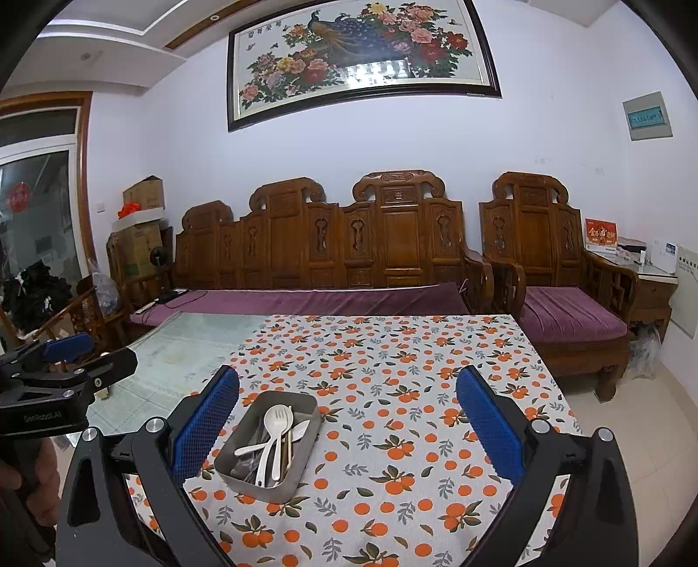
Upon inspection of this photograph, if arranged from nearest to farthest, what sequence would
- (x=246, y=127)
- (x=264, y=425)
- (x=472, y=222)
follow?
(x=264, y=425)
(x=472, y=222)
(x=246, y=127)

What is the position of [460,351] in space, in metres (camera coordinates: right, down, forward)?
(0.287, 0.144, 0.629)

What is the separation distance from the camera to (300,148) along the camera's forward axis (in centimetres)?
147.9

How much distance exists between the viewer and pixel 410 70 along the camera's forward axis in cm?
114.0

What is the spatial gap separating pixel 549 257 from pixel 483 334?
0.98 meters

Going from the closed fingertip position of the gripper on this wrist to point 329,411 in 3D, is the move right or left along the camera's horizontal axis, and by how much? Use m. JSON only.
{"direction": "left", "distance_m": 0.036}

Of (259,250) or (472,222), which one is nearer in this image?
(472,222)

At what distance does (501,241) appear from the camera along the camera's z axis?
1.29 m

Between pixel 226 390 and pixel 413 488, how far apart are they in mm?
348

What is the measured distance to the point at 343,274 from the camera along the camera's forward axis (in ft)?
5.02

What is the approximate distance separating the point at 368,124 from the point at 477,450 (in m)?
1.60

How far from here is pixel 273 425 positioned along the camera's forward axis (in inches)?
16.62

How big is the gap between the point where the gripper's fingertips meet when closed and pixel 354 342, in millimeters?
610

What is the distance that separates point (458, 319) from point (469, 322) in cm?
3.6

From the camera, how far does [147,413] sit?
46.4 cm

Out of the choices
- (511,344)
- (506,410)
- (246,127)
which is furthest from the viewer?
(246,127)

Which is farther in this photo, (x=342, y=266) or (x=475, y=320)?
(x=342, y=266)

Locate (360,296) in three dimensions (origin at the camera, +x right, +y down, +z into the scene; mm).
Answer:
(66, 10, 1364)

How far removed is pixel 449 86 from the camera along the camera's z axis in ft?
3.69

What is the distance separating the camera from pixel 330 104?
4.397ft

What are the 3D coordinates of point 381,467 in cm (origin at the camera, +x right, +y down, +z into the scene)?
(5.2, 26.7, 35.1)

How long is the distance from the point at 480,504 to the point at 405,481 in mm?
121

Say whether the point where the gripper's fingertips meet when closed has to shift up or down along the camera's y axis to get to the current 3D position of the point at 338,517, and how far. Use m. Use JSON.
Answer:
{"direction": "down", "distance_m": 0.267}

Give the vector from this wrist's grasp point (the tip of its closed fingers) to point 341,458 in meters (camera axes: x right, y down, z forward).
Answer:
(-0.011, 0.228, 0.247)

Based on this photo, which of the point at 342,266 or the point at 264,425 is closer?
the point at 264,425

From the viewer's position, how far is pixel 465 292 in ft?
3.96

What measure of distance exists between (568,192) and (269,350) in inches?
69.34
